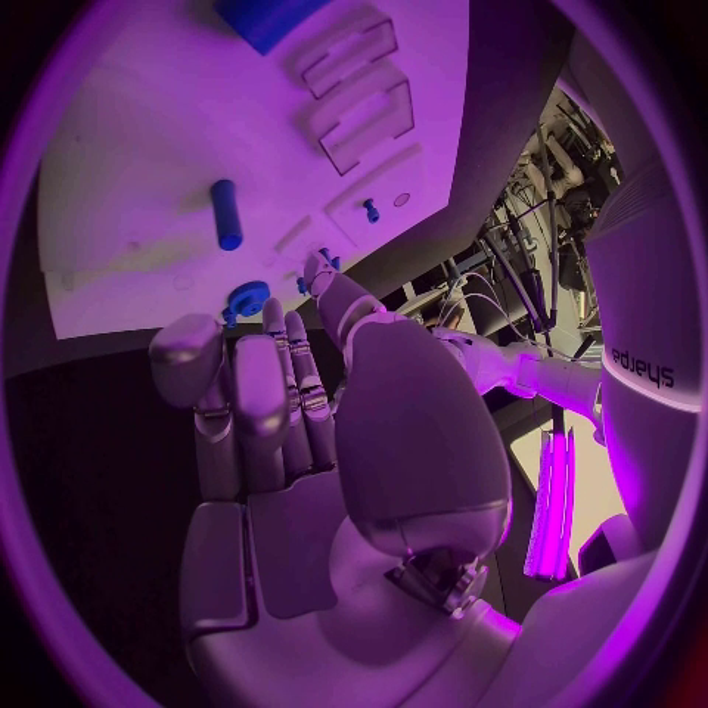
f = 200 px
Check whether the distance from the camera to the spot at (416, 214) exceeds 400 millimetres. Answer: No
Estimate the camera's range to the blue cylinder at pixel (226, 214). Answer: 95 millimetres
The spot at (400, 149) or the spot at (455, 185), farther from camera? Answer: The spot at (455, 185)
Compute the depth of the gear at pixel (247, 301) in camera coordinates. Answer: 241 millimetres
